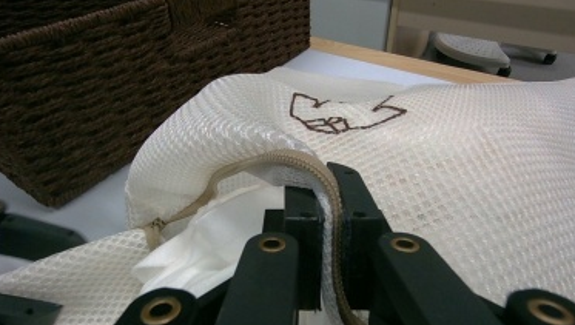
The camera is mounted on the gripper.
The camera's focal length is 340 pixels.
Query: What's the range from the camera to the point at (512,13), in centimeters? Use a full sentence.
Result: The distance between the lens and the point at (512,13) is 108.7cm.
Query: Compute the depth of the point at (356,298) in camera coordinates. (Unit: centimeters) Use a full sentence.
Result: Along the camera's viewing axis, the point at (356,298) is 8.0cm out.
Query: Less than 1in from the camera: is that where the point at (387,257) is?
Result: no
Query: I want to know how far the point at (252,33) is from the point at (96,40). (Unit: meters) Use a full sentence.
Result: Measured in 3D, the distance from the point at (252,33) to the point at (96,40) is 0.168m.
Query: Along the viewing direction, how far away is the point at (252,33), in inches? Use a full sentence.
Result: In this image, the depth of the point at (252,33) is roughly 14.5in.
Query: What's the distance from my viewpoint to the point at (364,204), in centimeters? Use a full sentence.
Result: The point at (364,204) sits 8.4cm from the camera.
